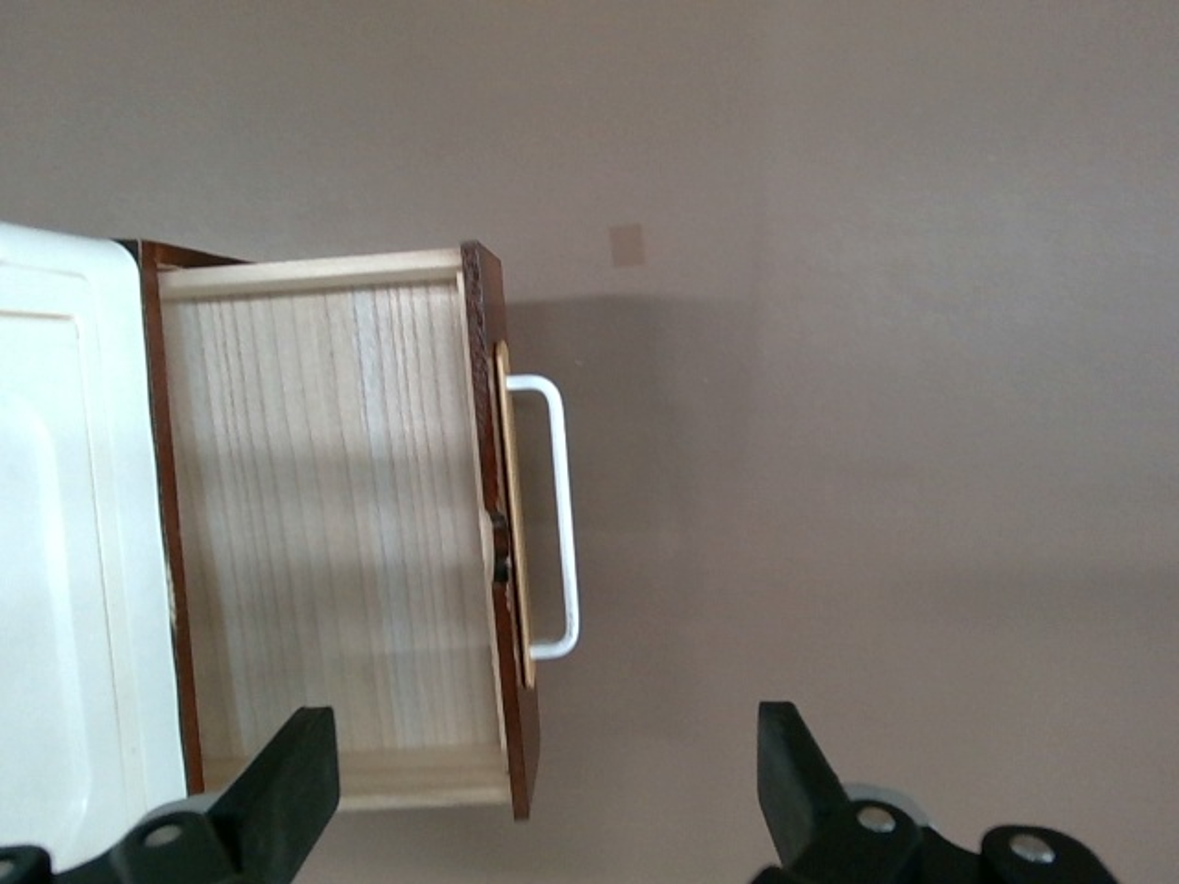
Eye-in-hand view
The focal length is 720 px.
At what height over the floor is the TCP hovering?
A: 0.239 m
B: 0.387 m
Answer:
B: 0.387 m
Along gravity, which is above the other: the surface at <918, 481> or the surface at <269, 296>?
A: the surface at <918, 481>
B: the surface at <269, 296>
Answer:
B: the surface at <269, 296>
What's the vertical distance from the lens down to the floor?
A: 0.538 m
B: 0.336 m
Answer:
A: 0.538 m
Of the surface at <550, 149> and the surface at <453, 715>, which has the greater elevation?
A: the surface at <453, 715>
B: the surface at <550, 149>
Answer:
A: the surface at <453, 715>
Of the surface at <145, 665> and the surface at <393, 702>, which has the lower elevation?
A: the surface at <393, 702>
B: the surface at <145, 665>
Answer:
A: the surface at <393, 702>
